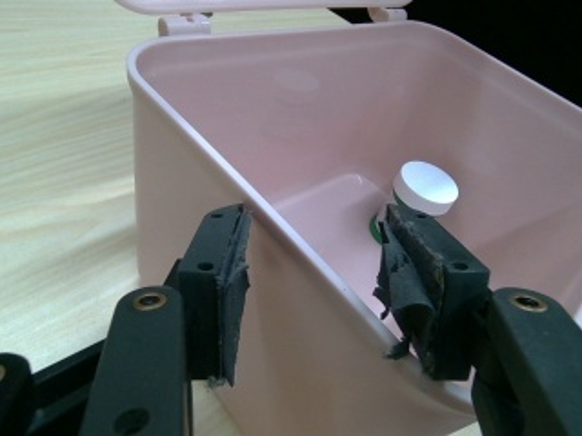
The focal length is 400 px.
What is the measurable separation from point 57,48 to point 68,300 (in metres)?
0.27

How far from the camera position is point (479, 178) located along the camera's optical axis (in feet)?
0.89

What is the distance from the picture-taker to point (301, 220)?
11.10 inches

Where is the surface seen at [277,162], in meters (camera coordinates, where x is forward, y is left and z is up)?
(0.259, 0.009, 0.036)

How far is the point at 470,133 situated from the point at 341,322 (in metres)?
0.22

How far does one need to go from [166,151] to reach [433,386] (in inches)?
3.93

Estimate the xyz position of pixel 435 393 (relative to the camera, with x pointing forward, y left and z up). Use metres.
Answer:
(0.076, -0.028, -0.034)

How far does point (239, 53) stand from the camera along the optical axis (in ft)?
0.59

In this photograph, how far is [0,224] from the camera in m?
0.21

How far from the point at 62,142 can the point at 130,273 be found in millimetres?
121

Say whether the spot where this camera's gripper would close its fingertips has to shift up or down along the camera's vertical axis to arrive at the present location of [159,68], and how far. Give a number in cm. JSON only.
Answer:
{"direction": "up", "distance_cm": 6.8}

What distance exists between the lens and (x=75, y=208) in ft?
0.77

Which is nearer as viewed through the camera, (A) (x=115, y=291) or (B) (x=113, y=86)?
(A) (x=115, y=291)

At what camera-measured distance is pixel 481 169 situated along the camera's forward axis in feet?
0.88

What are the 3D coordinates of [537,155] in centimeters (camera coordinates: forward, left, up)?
(24.1, -14.9, 3.8)

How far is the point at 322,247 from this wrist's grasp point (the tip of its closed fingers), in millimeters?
158

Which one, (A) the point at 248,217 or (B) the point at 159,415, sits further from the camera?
(A) the point at 248,217

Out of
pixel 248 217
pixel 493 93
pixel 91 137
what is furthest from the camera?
pixel 91 137

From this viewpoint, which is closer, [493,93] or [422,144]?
[493,93]

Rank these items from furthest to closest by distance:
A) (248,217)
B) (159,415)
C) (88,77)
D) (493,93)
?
(88,77) > (493,93) > (248,217) > (159,415)

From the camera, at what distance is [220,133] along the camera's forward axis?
207mm

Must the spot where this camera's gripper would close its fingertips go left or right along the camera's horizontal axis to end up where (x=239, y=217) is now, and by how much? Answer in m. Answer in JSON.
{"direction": "left", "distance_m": 0.020}

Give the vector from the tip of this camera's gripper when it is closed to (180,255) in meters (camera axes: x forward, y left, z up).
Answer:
(0.050, 0.053, -0.009)

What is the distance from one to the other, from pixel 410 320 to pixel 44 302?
18.6 centimetres

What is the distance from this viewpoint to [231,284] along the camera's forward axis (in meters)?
0.08

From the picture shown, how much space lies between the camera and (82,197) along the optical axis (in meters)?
0.24

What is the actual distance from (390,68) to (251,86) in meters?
0.12
